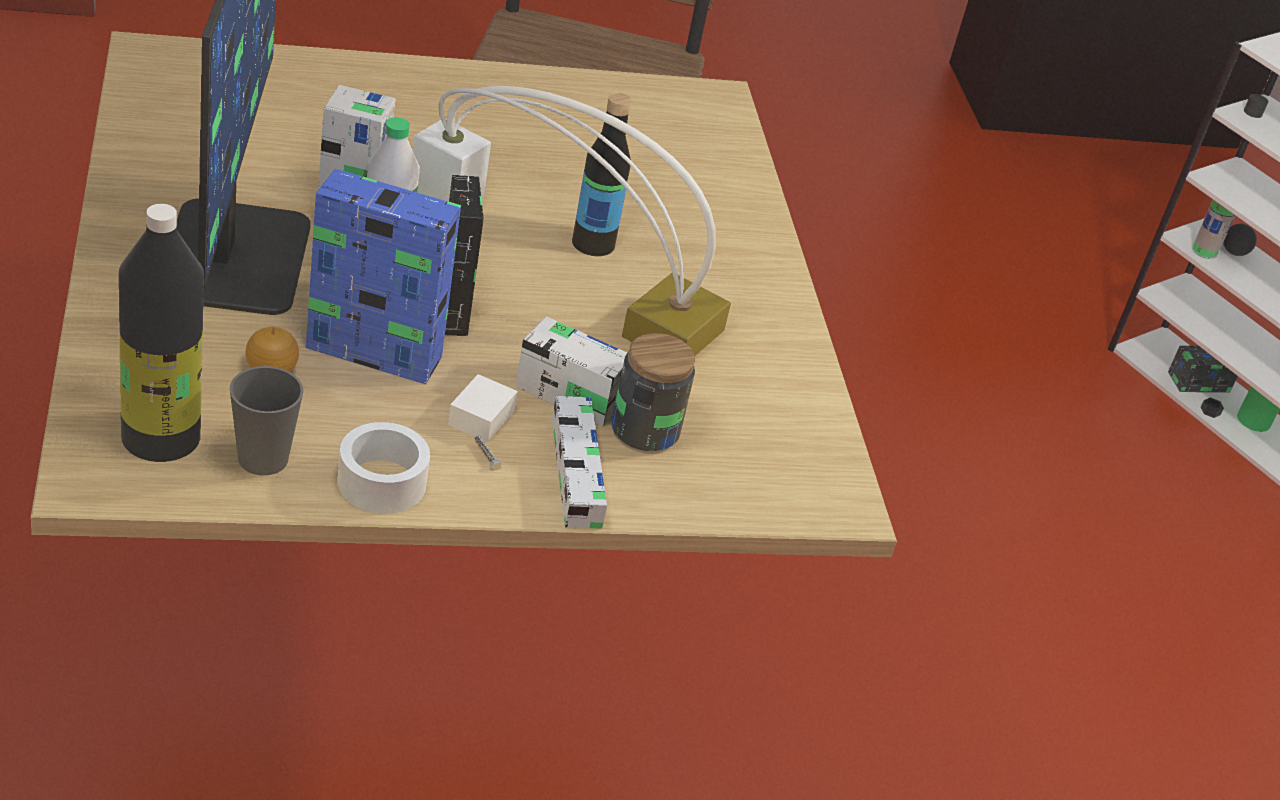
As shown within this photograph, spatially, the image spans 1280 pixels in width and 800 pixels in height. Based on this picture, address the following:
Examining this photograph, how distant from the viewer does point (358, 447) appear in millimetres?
2124

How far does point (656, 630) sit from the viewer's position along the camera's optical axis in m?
3.198

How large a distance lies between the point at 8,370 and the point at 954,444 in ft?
5.964

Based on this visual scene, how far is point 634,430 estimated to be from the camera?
2.225 meters

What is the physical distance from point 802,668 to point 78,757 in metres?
1.188

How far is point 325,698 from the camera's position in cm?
296.5

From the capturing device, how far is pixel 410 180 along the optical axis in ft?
7.712

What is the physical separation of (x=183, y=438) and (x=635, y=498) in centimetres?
51.9

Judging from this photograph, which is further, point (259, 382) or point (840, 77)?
point (840, 77)

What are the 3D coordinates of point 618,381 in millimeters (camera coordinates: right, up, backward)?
(-26, 22, -2248)

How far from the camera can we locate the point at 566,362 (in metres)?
2.239

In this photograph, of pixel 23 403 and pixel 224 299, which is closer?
pixel 224 299

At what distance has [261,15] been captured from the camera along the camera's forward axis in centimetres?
231.8

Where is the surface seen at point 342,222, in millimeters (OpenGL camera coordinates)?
(-344, 205, -2159)

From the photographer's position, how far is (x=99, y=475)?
206.4 centimetres

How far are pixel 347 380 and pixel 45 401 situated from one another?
133.8 cm

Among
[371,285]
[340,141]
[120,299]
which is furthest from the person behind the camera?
[340,141]
